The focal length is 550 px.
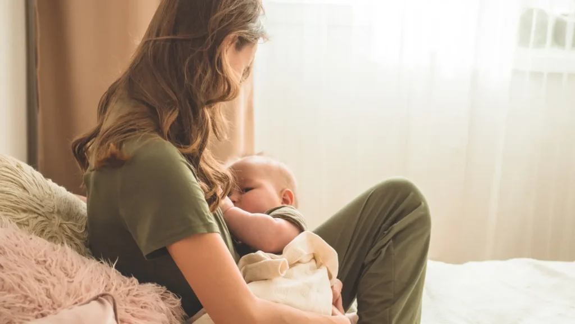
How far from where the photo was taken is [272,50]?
6.94 ft

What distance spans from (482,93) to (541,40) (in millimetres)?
303

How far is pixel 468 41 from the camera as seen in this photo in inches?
83.4

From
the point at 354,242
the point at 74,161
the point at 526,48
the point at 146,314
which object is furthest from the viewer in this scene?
the point at 526,48

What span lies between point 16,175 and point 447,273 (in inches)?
48.0

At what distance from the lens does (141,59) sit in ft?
3.30

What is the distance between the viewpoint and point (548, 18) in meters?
2.13

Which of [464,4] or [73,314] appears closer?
[73,314]

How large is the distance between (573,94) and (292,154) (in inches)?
45.8

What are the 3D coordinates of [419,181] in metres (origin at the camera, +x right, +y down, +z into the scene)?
(0.54, 0.08, 2.23)

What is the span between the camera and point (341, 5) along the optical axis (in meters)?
2.10

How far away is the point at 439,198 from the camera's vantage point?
7.35ft

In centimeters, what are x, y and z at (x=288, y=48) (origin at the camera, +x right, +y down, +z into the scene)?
(0, -44, 212)

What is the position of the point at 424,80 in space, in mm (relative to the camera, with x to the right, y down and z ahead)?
(541, -320, 2148)

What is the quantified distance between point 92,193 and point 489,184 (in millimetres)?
1738

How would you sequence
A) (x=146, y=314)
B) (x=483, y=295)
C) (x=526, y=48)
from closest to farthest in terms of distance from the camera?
(x=146, y=314)
(x=483, y=295)
(x=526, y=48)

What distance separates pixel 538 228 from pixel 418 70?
84 cm

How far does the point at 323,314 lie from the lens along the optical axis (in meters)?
1.00

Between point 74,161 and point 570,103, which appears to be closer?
point 74,161

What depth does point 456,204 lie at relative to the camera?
7.37 ft

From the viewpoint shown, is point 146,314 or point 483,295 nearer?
point 146,314

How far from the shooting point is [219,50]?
965 millimetres

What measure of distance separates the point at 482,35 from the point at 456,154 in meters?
0.48
